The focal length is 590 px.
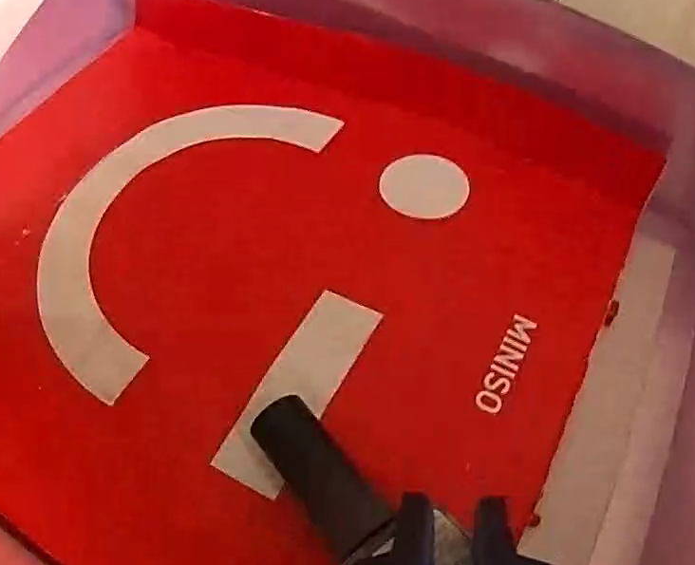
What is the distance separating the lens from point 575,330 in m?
0.173

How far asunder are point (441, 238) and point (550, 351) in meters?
0.054

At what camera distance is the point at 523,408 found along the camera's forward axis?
0.521 feet

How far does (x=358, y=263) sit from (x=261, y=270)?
0.103 feet

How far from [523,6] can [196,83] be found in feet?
0.459

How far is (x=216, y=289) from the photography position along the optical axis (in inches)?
7.21

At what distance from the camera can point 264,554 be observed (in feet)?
0.446

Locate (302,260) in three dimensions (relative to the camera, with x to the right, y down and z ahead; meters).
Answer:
(-0.015, -0.007, 0.191)

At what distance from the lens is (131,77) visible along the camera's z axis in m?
0.246

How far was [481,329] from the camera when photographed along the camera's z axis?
175mm

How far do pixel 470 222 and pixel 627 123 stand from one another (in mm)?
71

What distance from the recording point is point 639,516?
0.143 meters

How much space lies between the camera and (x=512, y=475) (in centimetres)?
14.8

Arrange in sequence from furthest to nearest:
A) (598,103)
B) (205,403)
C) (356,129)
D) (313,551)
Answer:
(356,129)
(598,103)
(205,403)
(313,551)

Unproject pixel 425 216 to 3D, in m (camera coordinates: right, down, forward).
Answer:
(0.027, -0.023, 0.201)

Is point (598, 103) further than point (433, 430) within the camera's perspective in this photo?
Yes

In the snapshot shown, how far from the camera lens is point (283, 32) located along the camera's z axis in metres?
0.232

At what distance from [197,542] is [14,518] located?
2.22 inches

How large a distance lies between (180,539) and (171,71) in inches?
7.87

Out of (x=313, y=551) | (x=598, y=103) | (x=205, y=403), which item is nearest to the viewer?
(x=313, y=551)

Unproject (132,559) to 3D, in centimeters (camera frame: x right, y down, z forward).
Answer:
(-5.9, 6.9, 13.3)

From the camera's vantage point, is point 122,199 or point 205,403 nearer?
point 205,403
